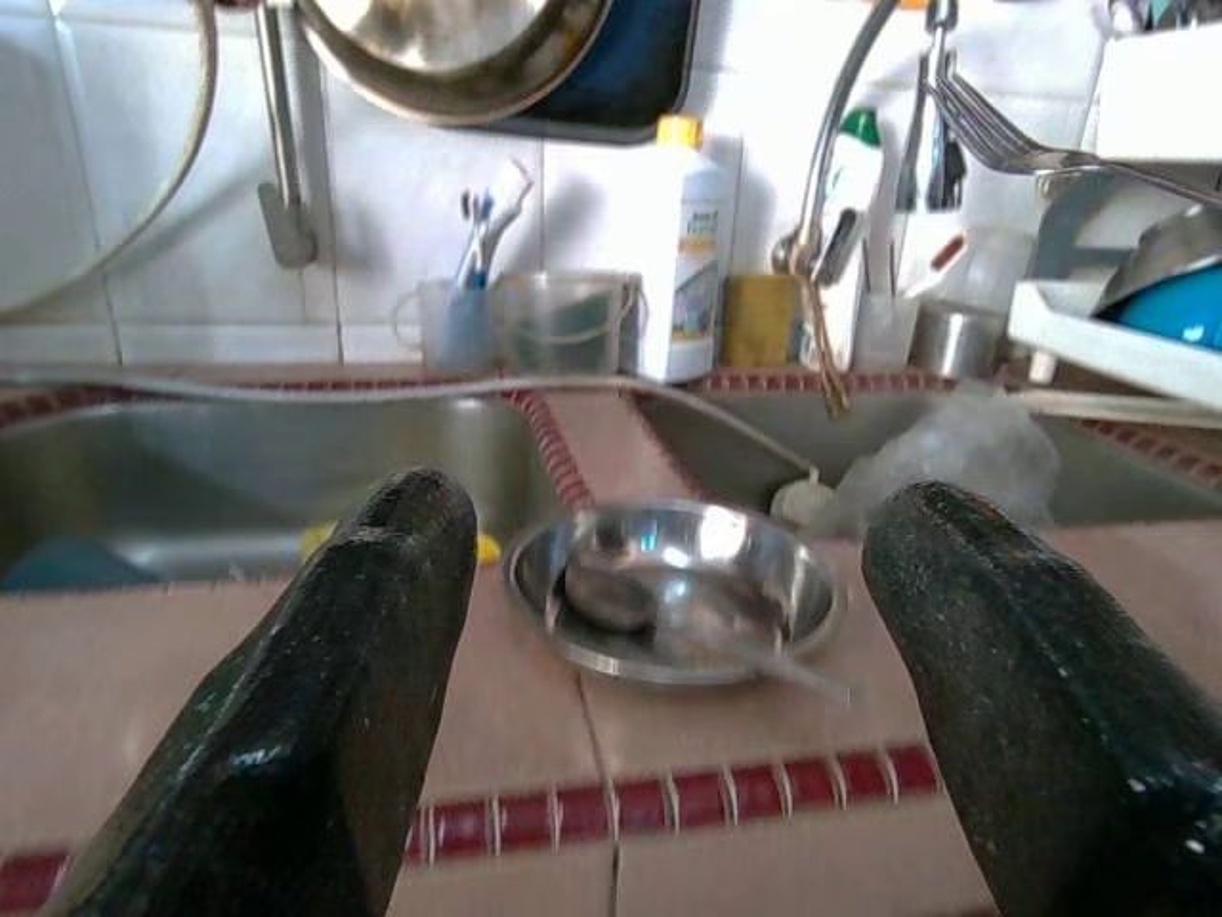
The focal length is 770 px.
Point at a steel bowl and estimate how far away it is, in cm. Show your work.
Pixel: (440, 62)
Opposite edges: (325, 63), (579, 63)
Apparent span = 579 - 325 = 254 px
Actual span ≈ 20.2 cm
Depth = focal length * actual span / apparent span = 770 * 20.2 / 254 = 61.2 cm
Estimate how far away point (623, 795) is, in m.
0.248
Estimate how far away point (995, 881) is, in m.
0.074
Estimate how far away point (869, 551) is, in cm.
10.5
